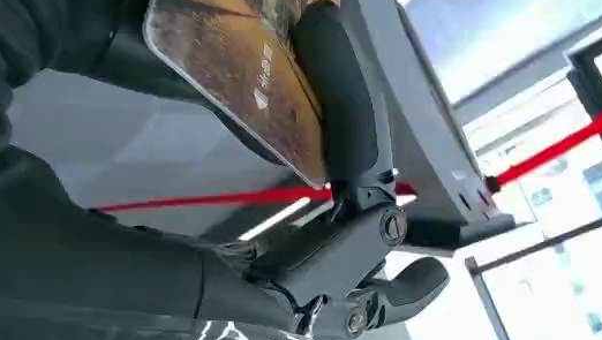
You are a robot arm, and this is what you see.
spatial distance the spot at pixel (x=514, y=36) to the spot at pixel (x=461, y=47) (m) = 0.37
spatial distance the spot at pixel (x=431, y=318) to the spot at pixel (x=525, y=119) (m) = 1.61
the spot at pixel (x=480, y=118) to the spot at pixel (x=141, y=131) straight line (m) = 2.41
